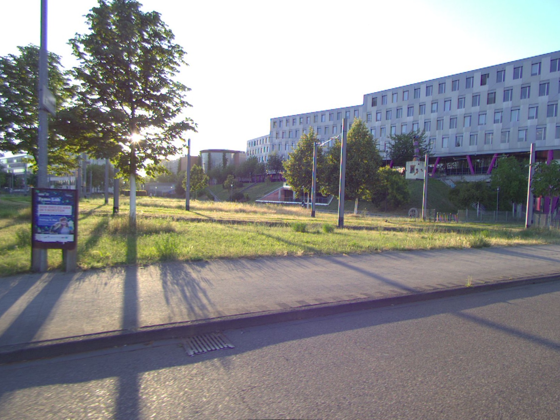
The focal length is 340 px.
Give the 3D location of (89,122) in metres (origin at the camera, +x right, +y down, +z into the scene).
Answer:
(-6.53, -2.88, 11.81)

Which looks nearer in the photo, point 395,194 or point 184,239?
point 184,239

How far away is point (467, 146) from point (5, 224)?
246 feet

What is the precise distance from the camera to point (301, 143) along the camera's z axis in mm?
42398

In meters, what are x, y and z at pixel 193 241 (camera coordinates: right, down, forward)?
(-2.66, 0.93, 10.55)

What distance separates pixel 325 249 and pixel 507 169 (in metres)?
47.9

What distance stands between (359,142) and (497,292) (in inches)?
1304

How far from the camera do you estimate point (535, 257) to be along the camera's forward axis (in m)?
11.1

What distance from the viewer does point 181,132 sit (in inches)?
495

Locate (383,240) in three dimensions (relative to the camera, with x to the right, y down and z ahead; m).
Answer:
(3.72, 1.06, 12.46)

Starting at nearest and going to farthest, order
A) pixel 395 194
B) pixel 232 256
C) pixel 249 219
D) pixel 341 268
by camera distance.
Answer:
pixel 341 268
pixel 232 256
pixel 249 219
pixel 395 194

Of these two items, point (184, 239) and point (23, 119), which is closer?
point (184, 239)

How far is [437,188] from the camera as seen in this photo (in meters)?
58.6

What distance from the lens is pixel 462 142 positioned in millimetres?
70136

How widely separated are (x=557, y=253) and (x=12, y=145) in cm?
2319

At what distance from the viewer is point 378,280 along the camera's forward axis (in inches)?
268

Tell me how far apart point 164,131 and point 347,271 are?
9070mm

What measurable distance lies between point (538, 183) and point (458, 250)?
42.8 feet

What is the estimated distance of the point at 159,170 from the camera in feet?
45.9

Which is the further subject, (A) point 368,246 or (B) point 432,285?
(A) point 368,246

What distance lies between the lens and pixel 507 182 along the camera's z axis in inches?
1785

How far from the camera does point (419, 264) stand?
8.58 meters

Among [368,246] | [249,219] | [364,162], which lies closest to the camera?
[368,246]
